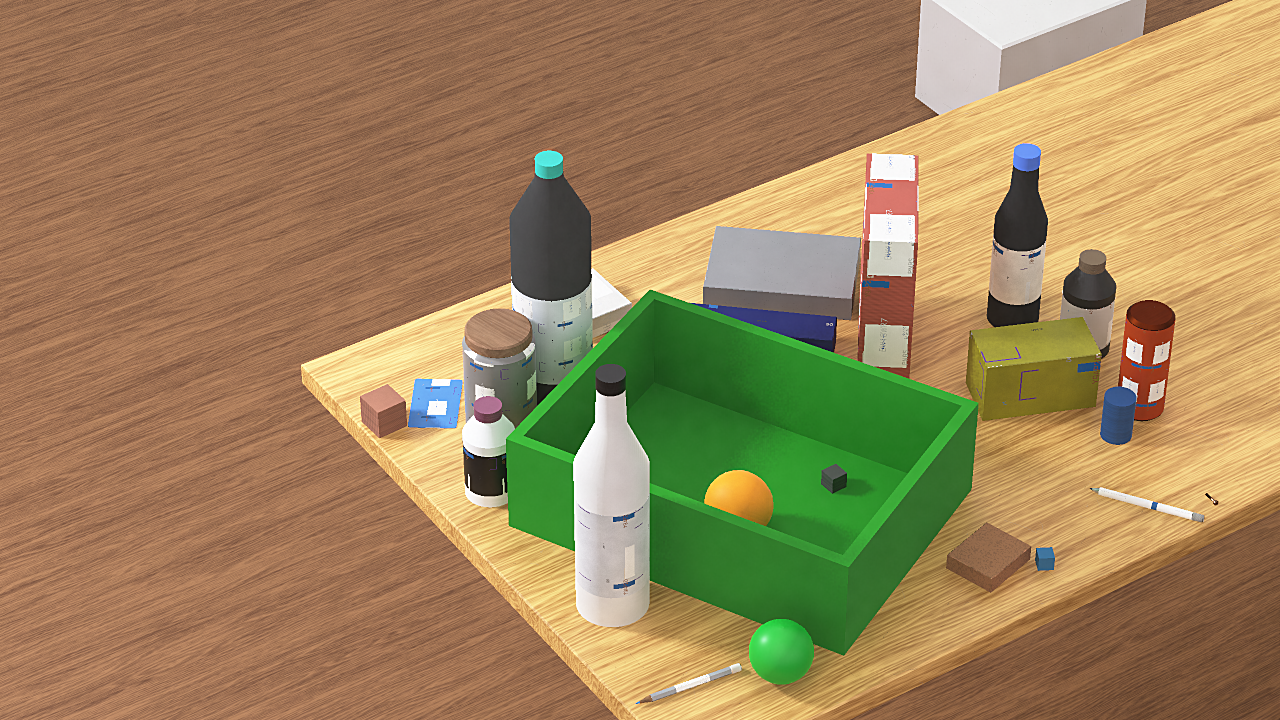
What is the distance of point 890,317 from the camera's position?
3.50 meters

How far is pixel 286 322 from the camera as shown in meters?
4.87

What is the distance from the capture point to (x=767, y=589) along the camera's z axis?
3230mm

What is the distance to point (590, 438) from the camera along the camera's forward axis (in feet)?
10.32

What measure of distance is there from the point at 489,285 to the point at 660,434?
147.6 cm

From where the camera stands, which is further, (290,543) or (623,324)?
(290,543)

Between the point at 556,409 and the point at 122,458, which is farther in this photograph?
the point at 122,458

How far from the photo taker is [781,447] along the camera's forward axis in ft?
11.42

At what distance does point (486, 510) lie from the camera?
3.40 m

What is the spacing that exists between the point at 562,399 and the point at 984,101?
0.91 metres

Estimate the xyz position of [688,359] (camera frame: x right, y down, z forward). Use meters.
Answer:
(0.054, -0.001, 3.524)

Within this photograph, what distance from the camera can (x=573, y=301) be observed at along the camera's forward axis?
11.316 ft

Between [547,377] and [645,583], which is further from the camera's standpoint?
[547,377]

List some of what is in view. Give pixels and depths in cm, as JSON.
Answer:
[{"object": "box", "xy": [888, 262], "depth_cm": 345.7}]

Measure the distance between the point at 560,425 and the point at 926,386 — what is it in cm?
39.1

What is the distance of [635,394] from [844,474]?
0.27 meters

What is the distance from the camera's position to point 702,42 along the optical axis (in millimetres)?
5492

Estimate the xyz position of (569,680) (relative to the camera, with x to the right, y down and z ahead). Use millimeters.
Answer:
(-94, 427, 4246)
